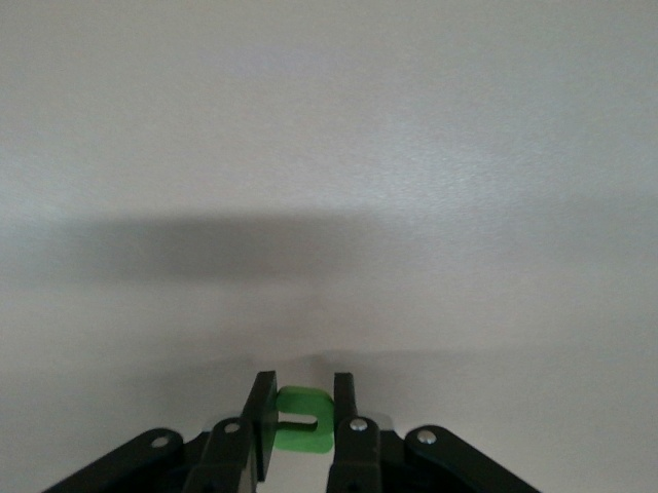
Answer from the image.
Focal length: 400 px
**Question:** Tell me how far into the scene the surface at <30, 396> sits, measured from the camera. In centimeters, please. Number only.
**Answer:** 18.1

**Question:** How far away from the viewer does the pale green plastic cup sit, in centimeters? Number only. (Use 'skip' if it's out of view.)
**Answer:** skip

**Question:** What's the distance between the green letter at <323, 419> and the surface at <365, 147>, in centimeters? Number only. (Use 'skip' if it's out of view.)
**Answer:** 11.4

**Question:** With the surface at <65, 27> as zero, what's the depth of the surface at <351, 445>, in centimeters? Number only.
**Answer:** -6.3

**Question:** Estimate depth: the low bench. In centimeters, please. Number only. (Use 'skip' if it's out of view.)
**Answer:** skip

